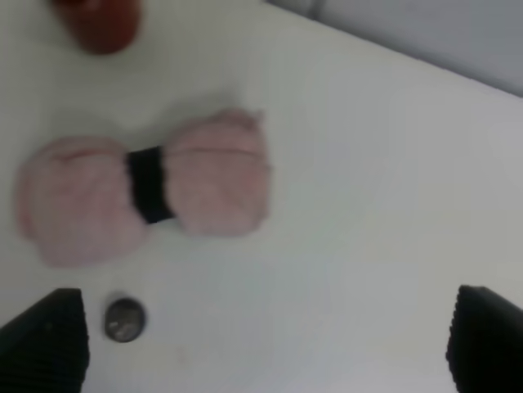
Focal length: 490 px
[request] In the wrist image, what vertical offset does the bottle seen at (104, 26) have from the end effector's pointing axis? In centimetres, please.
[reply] 5.2 centimeters up
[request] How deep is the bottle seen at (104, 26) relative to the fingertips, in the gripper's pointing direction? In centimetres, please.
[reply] 27.6 centimeters
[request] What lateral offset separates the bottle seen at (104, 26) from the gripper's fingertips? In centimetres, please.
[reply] 11.4 centimeters to the left
